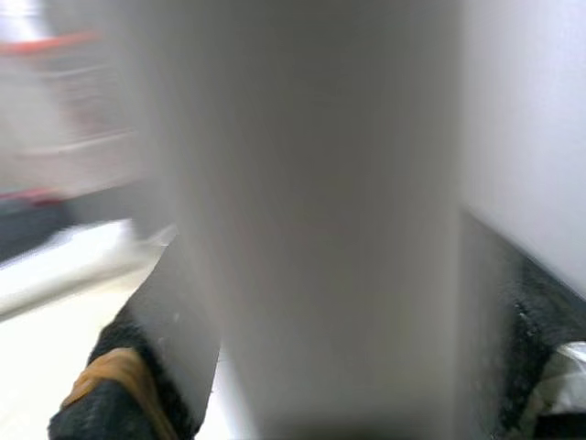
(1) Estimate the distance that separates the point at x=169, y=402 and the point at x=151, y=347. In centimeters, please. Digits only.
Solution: 1
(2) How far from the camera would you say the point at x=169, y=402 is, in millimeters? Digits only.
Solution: 61
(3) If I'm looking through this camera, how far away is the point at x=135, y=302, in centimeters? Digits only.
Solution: 7
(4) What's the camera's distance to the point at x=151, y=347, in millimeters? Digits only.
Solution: 62
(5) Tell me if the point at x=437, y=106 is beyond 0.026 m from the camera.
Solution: yes
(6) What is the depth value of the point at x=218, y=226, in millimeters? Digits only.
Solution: 53
